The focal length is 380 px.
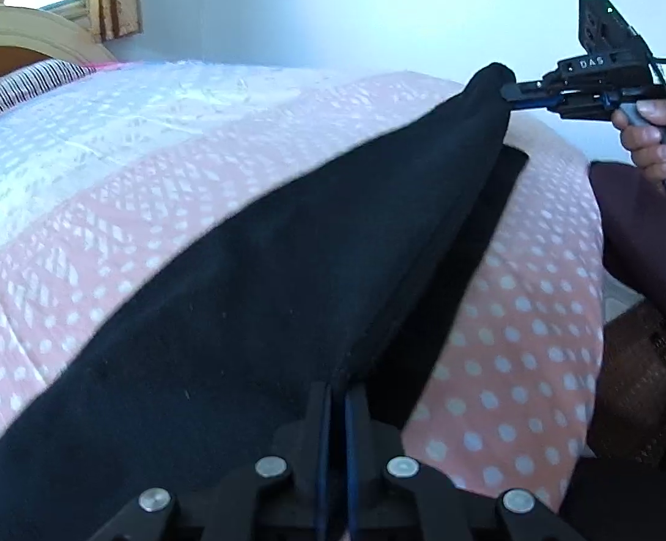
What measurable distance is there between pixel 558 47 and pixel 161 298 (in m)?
1.36

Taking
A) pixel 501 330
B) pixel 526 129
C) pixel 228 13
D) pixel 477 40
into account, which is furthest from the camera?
pixel 228 13

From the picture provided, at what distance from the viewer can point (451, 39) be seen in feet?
3.82

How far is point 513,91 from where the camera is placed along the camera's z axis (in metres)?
0.31

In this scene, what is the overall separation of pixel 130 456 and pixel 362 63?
1676mm

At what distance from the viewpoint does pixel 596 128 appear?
93.2cm

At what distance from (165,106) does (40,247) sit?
1.317ft

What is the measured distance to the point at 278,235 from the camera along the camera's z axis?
0.22 m

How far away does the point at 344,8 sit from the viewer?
1.35 m

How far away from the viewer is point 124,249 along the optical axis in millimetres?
241

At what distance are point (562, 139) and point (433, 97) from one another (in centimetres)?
24.4

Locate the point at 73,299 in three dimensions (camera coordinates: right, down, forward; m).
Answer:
(-0.172, 0.015, 0.204)

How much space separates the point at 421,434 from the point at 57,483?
0.532ft

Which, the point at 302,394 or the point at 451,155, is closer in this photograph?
the point at 302,394

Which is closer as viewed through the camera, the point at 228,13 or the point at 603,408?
the point at 603,408

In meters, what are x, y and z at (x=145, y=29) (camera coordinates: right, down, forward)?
(-1.031, -1.363, 1.569)

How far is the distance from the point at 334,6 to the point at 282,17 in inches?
12.97

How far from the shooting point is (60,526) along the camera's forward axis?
90 millimetres

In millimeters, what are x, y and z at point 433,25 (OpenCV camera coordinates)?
(377, -951, 1175)

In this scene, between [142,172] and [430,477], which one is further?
[142,172]

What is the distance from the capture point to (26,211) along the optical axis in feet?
0.97

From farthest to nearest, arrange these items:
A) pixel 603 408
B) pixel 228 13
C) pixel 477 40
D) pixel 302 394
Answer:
1. pixel 228 13
2. pixel 477 40
3. pixel 603 408
4. pixel 302 394

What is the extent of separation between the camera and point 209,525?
5.3cm
